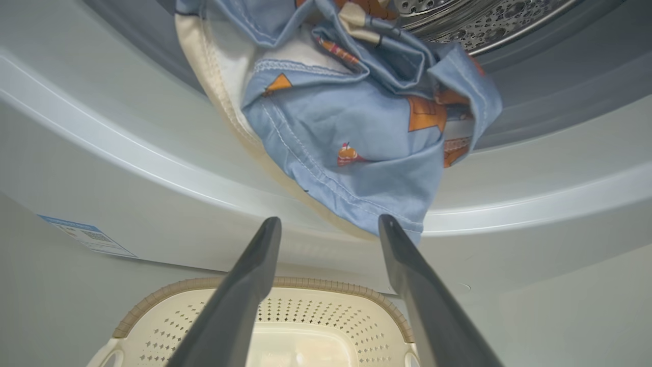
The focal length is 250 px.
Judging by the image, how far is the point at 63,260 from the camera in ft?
0.880

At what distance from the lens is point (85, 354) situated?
23.6cm

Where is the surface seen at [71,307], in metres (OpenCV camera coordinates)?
(-0.276, 0.142, 0.250)

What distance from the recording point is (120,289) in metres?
0.272

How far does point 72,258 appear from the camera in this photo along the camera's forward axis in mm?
272

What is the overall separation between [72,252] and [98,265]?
0.113 ft

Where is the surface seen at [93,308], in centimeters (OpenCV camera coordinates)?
(-25.4, 14.5, 25.6)

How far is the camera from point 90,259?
0.909 ft

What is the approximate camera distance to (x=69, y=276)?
0.862ft

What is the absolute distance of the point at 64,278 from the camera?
0.261m

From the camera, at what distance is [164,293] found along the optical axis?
0.595 ft

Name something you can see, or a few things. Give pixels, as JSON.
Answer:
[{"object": "clothes", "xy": [356, 127]}, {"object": "basket", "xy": [316, 311]}, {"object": "steel drum", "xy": [484, 20]}, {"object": "blue label", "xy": [86, 234]}]
